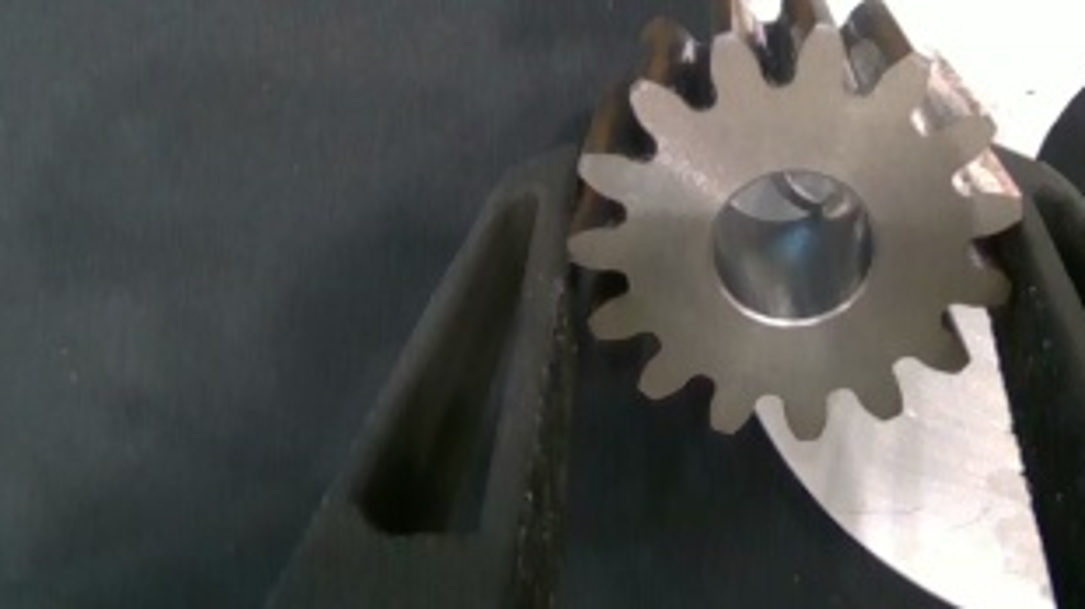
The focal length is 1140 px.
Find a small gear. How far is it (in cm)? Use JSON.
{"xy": [789, 162], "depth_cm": 10.1}
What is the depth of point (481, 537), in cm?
7.5
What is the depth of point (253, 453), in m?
0.19
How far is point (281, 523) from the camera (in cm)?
19.0
